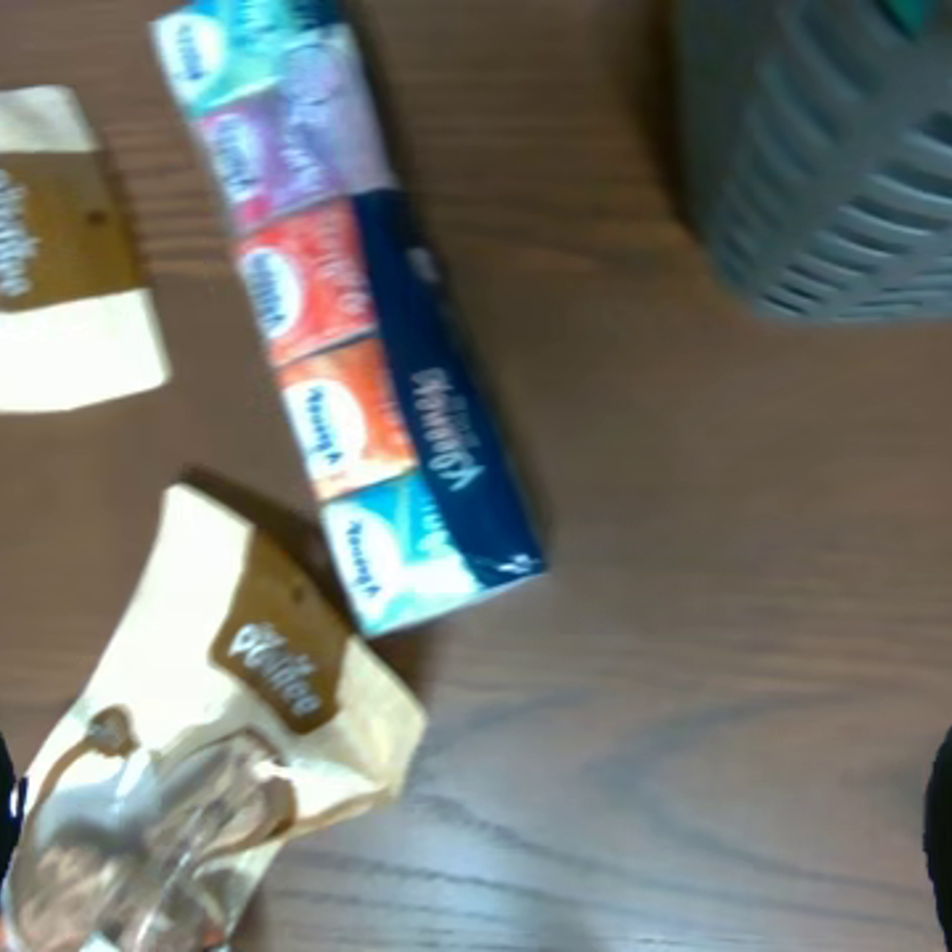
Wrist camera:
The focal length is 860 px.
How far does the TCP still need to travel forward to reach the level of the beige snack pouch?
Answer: About 7.3 in along the axis.
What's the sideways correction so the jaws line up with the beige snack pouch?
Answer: Probably 3.2 in to the left.
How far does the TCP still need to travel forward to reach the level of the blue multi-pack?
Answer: 9.3 in.
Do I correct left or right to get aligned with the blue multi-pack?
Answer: It's left for the blue multi-pack.
